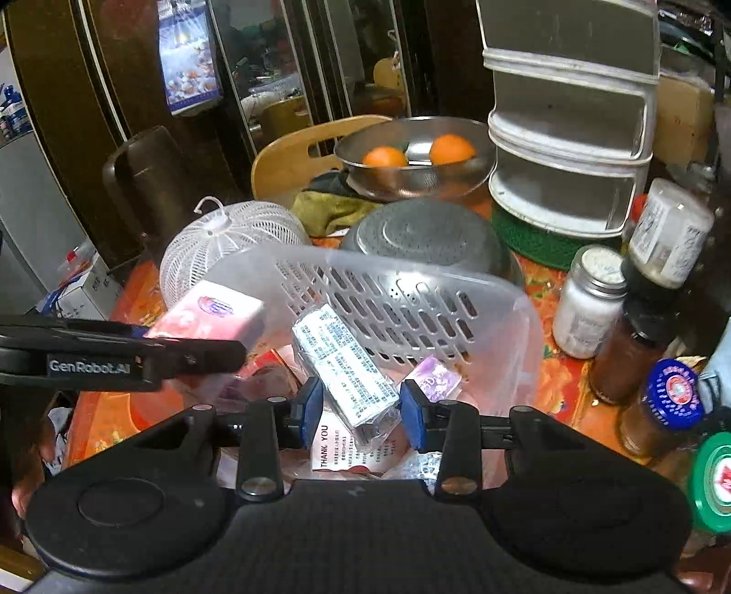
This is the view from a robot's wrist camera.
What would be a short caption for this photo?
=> Gripper over a basket of packets
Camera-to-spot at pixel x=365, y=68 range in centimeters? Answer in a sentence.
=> The camera sees the spot at pixel x=365, y=68 at a depth of 169.9 cm.
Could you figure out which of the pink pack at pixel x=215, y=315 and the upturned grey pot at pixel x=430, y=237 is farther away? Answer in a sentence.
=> Ranking the pink pack at pixel x=215, y=315 and the upturned grey pot at pixel x=430, y=237 by depth, the farther comes out as the upturned grey pot.
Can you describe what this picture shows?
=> A black gripper with blue-tipped jaws reaches over a clear plastic basket of small packets on a cluttered table, with jars, bowls and white stacked drawers or shelves around it.
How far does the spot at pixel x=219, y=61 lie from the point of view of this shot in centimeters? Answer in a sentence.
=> The camera sees the spot at pixel x=219, y=61 at a depth of 69.9 cm.
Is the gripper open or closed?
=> The gripper's jaws are apart, with a white printed pack between them.
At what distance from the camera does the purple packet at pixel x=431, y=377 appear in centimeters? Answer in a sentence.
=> Along the camera's viewing axis, the purple packet at pixel x=431, y=377 is 27.5 cm out.
